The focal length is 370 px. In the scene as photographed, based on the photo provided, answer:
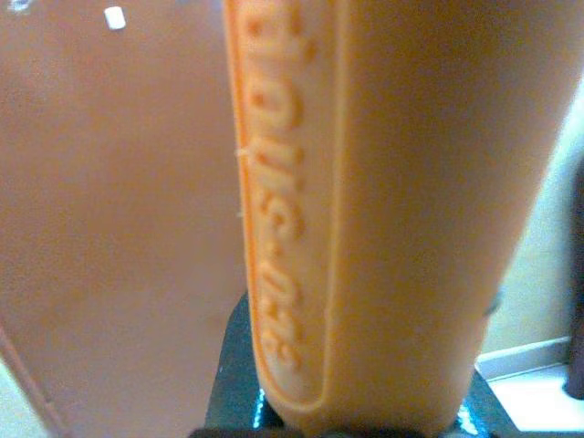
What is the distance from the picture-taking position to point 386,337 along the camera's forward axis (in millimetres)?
61

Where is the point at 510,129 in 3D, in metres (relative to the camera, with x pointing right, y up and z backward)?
(0.028, 0.011, -0.049)

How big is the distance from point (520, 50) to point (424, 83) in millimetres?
11

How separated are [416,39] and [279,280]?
0.041 metres

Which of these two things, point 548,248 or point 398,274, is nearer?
point 398,274

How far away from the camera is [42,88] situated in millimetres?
592

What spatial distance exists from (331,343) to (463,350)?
0.022 meters

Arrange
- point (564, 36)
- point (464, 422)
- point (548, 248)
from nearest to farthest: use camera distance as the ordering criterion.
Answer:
point (564, 36) < point (464, 422) < point (548, 248)

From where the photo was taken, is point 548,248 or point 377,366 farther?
point 548,248

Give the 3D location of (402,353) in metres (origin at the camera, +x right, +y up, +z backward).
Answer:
(0.018, -0.023, -0.061)

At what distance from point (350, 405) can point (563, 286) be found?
3.478 feet

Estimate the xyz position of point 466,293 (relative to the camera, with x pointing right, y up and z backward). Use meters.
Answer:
(0.027, -0.012, -0.058)

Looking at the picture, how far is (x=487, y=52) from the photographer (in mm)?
45

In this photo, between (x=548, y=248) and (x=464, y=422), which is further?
(x=548, y=248)

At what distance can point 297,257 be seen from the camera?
0.061 metres

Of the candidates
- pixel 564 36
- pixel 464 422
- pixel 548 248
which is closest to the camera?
pixel 564 36

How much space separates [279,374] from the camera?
72 mm

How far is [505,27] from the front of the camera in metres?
0.043

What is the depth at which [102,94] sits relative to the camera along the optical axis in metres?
0.610

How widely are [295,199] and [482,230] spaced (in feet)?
0.091

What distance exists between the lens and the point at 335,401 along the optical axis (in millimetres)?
67

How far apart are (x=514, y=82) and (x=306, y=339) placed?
0.165ft

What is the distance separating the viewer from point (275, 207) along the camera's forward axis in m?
0.060
